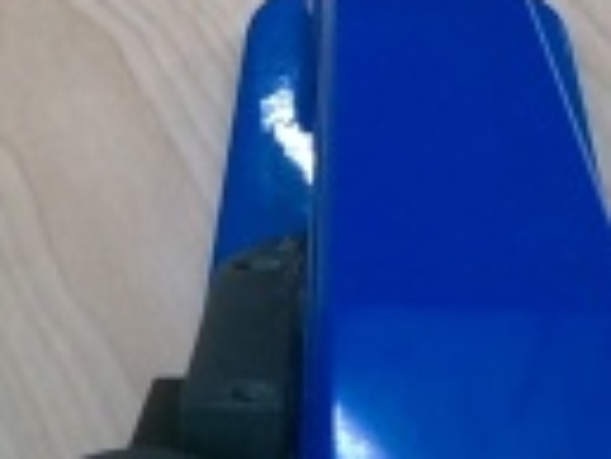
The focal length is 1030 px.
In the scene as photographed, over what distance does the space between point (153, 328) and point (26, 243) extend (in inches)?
0.91

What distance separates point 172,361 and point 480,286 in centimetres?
6.4

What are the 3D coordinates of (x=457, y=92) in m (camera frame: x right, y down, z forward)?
(0.015, -0.013, 0.101)

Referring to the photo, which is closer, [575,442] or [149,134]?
[575,442]

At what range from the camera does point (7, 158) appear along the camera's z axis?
0.506ft

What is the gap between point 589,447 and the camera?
0.071 meters

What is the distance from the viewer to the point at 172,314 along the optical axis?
0.459 feet

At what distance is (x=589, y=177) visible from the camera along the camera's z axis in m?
0.091

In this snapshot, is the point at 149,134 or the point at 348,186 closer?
the point at 348,186

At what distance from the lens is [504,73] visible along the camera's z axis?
0.104 meters

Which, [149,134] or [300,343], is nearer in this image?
[300,343]

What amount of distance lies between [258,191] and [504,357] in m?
0.061

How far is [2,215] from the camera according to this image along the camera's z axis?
0.489 ft

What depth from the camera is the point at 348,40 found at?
111mm

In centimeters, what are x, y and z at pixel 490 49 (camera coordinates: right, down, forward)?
(2.0, -1.9, 10.8)

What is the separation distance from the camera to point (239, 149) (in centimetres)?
14.0

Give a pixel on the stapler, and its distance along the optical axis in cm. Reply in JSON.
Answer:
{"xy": [457, 324], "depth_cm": 7.9}
